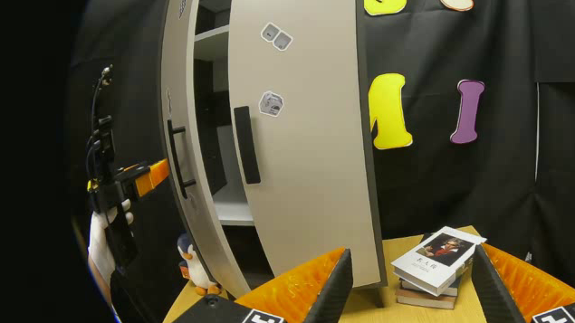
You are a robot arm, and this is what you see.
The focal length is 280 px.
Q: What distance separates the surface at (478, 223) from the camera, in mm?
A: Approx. 1046 mm
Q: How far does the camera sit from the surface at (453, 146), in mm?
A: Approx. 999 mm
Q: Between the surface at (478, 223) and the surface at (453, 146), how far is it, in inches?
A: Approx. 19 in
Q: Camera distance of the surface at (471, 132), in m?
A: Approx. 0.97 m
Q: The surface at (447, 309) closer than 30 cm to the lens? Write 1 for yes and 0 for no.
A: 0
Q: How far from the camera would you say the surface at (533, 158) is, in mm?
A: Approx. 874 mm
